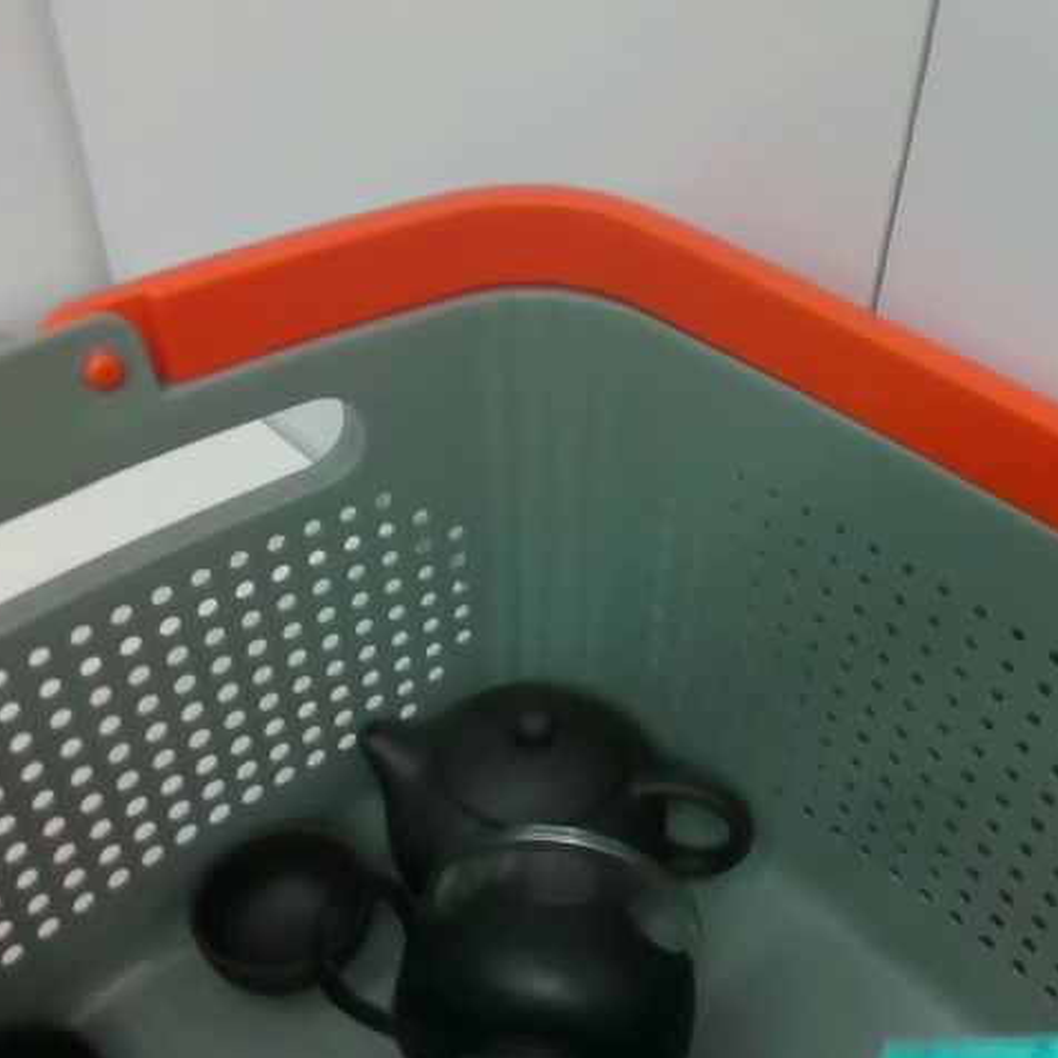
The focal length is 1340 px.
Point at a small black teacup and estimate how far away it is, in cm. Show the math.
Position in the image: (283, 907)
Endpoints: (209, 963), (356, 858)
Apparent size = √((356 − 209)² + (963 − 858)²) = 181 px
True size ≈ 4.9 cm
Distance from the camera = focal length × true size / apparent size = 1340 × 4.9 / 181 = 36.3 cm
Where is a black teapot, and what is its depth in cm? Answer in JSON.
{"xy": [547, 779], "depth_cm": 37.9}
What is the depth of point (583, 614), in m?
0.418
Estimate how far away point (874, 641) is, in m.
0.345
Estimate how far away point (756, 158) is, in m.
0.339
